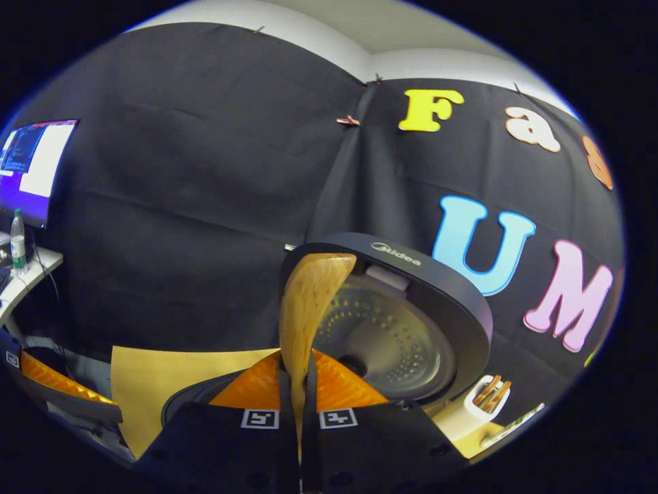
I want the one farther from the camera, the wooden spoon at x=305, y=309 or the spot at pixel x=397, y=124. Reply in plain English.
Farther: the spot at pixel x=397, y=124
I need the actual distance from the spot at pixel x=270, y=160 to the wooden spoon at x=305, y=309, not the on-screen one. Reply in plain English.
About 34.3 inches.
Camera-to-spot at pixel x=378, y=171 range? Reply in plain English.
It's 30.4 inches away.
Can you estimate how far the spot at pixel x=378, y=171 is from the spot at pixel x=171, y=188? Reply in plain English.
It comes to 31.6 inches.
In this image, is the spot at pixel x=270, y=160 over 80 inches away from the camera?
Nope
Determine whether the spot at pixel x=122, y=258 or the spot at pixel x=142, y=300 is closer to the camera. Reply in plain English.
It looks like the spot at pixel x=122, y=258 is nearer.
